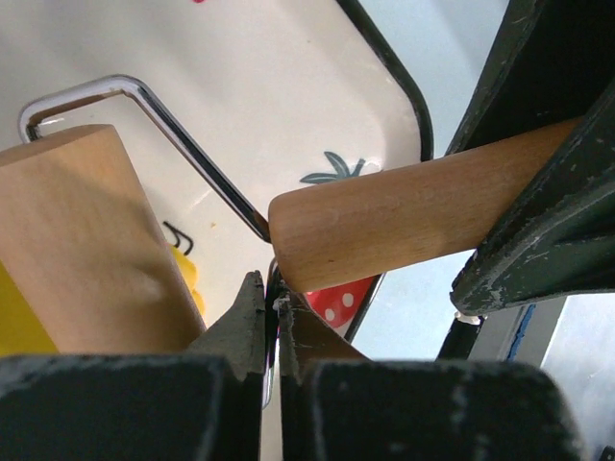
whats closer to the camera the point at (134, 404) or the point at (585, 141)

point at (134, 404)

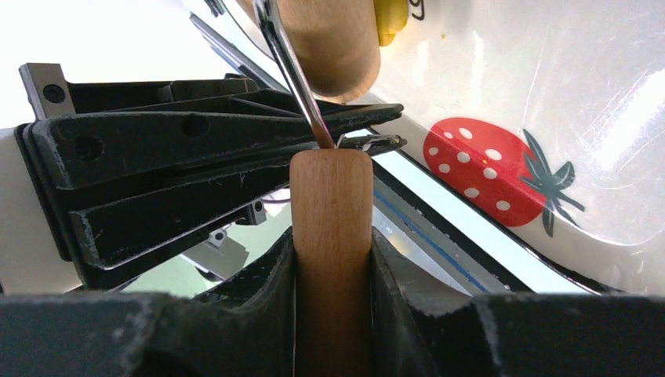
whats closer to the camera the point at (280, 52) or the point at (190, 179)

point at (280, 52)

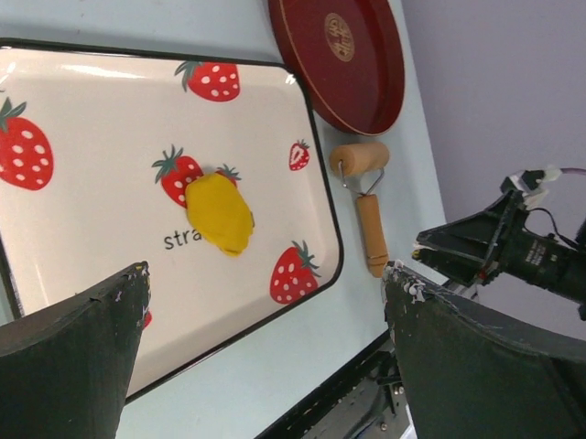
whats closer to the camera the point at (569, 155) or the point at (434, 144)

point at (569, 155)

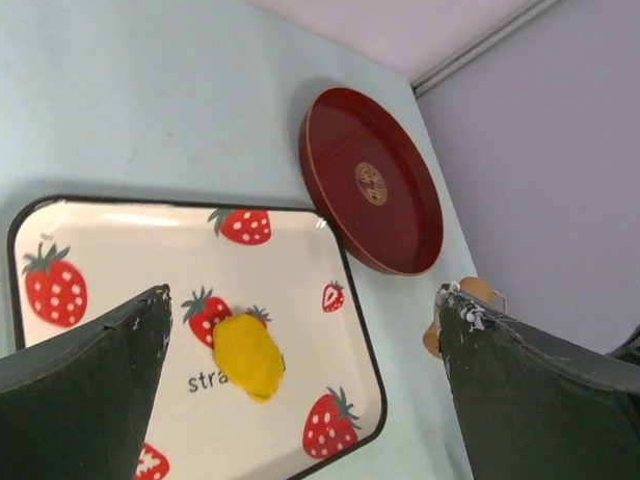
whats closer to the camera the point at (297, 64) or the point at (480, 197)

point at (297, 64)

